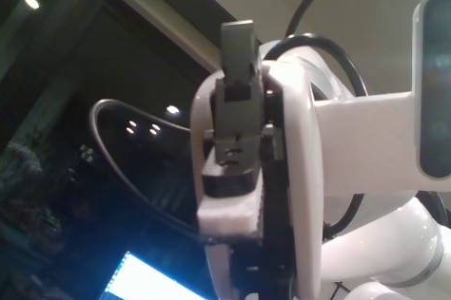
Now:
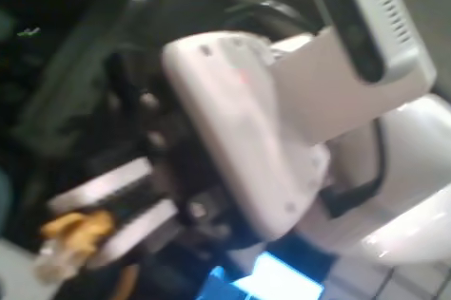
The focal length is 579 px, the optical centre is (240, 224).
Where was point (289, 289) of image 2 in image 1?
out of view
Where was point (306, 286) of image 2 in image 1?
out of view
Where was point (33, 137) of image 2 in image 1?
out of view
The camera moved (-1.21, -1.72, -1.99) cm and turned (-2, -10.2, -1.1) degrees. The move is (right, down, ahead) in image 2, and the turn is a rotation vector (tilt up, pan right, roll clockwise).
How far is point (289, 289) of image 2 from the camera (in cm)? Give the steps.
Same point in image 1: out of view, so can't triangulate
Depth ≈ 242.7 cm
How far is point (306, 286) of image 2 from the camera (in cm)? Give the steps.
Same point in image 1: out of view, so can't triangulate
Depth ≈ 245.1 cm
